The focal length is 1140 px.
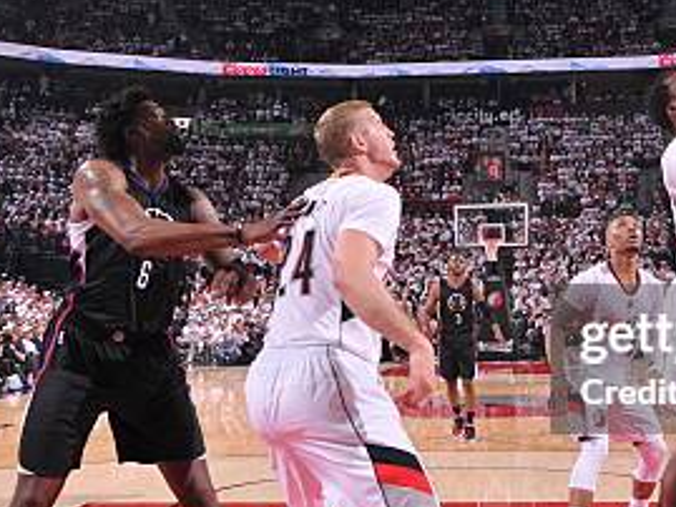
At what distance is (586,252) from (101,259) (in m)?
25.9

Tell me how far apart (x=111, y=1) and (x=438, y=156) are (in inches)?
442

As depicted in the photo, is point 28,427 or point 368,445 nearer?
point 368,445

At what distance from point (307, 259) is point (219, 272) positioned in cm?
95

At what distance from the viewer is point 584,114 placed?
1396 inches

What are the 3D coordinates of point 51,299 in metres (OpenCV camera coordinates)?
(-6.55, 1.04, 26.79)

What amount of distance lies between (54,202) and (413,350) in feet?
91.9

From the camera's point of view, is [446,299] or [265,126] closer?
[446,299]

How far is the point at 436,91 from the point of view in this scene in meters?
37.5

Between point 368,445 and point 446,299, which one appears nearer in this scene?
point 368,445

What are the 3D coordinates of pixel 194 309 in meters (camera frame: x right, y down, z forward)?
(-3.28, 1.29, 26.72)

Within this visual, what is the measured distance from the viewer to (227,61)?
116 feet

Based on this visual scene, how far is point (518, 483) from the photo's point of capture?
9.74m

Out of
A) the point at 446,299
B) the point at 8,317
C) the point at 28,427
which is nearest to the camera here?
the point at 28,427

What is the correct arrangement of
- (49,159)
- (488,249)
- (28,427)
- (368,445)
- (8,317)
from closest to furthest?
(368,445) < (28,427) < (8,317) < (488,249) < (49,159)

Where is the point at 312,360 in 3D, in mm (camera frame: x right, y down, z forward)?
(-83, 362, 3934)

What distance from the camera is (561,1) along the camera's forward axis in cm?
3619

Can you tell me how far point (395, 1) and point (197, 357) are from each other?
1565 cm

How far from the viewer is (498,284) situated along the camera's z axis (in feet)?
76.2

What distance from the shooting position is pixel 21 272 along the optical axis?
28.1 metres

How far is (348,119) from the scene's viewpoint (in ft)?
13.5

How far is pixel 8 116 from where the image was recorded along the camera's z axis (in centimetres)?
3333

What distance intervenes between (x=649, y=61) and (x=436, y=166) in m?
7.23
